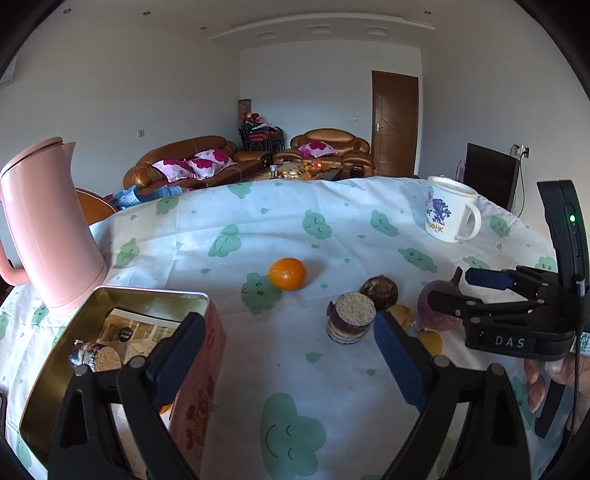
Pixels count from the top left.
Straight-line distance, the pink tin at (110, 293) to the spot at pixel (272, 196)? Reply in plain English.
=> 0.29 metres or so.
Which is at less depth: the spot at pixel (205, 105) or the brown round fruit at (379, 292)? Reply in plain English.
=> the brown round fruit at (379, 292)
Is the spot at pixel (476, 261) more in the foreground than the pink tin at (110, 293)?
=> no
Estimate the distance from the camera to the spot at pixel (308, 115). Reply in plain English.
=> It's about 3.66 metres away.
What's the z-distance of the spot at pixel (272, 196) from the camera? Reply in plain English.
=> 0.37 metres from the camera.
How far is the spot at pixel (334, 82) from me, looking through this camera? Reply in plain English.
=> Roughly 3.21 metres.
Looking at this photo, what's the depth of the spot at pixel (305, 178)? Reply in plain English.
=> Looks like 1.83 metres.
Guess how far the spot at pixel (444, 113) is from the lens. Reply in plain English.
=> Close to 2.17 metres.
